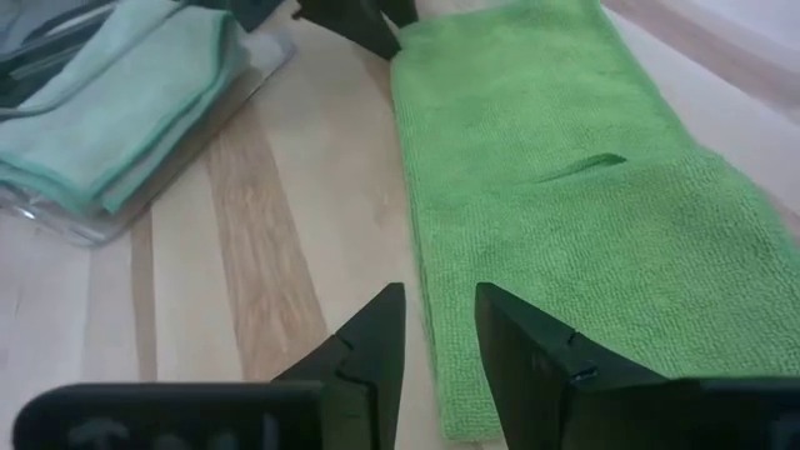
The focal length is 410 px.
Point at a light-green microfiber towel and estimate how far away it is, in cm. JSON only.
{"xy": [579, 208], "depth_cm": 19.3}
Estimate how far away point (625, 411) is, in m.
0.05
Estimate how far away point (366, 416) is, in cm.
5.2
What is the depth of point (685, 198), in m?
0.17
